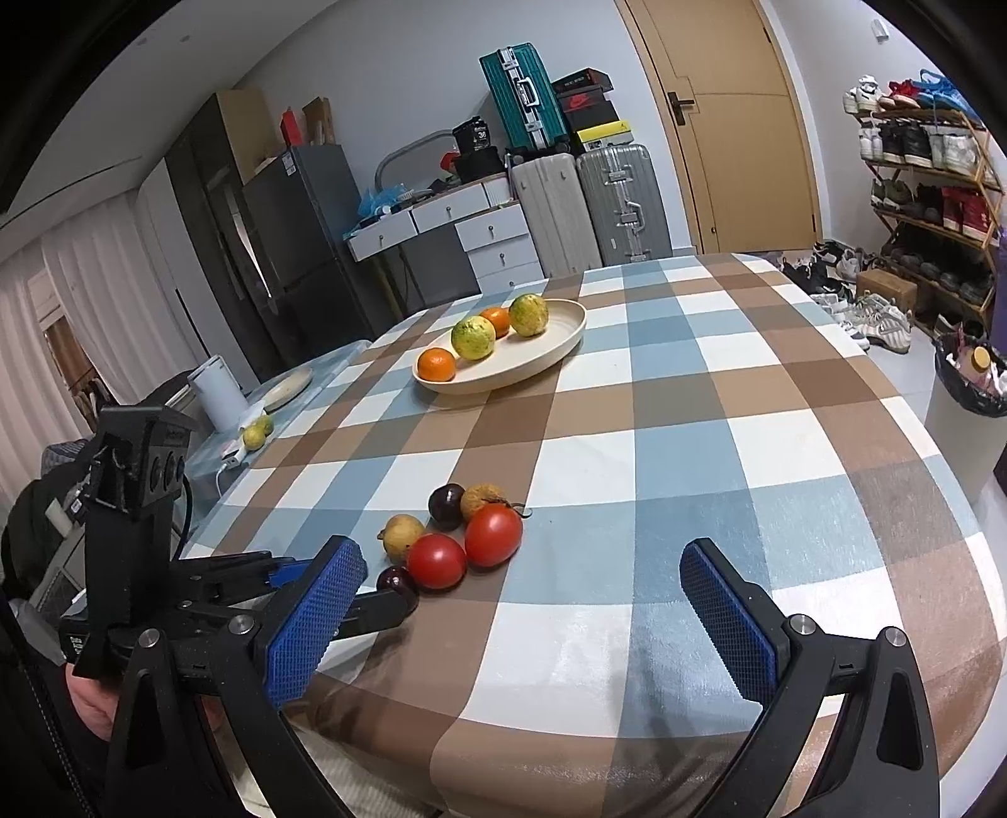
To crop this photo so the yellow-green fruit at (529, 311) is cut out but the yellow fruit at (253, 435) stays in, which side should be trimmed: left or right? right
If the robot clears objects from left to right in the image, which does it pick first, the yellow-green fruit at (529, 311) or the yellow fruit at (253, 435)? the yellow fruit
